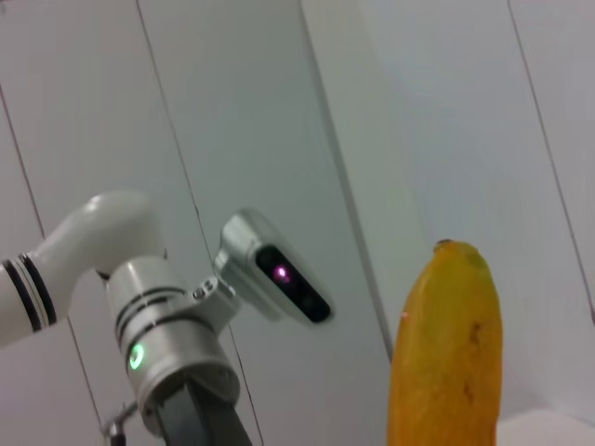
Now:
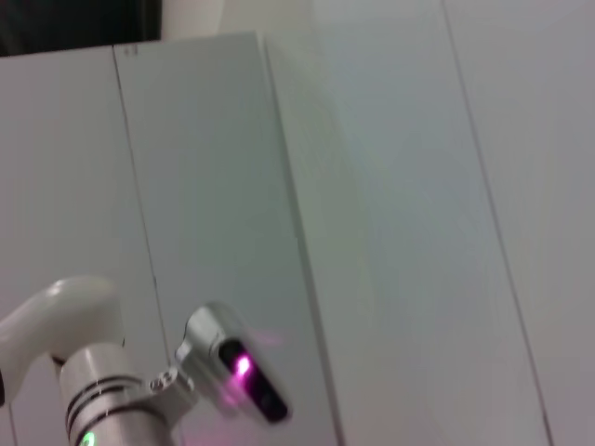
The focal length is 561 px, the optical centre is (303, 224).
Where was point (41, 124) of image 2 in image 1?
[68, 55]
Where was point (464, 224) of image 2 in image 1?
[506, 113]
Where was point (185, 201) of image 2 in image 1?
[218, 121]
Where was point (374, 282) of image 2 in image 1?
[414, 186]
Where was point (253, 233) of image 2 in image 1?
[289, 149]
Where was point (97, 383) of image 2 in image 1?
[142, 295]
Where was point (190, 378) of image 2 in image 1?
[230, 285]
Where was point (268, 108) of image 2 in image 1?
[293, 14]
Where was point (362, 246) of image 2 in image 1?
[400, 151]
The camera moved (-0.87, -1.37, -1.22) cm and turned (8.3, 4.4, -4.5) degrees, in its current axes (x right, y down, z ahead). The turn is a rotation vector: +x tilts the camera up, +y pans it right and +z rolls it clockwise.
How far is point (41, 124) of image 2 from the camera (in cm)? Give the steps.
Same point in image 1: (68, 55)
Lens distortion: small
Corrected for the turn = (68, 55) rotated by (-8.3, -4.4, 4.5) degrees = (36, 117)
Parallax in y = 117 - 124 = -7 px, too small to triangulate
Depth by eye ≈ 143.6 cm
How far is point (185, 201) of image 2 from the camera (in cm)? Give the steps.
Same point in image 1: (218, 121)
Lens distortion: small
Corrected for the turn = (218, 121) rotated by (-8.3, -4.4, 4.5) degrees = (180, 195)
Parallax in y = 195 - 201 = -6 px, too small to triangulate
Depth by eye ≈ 145.6 cm
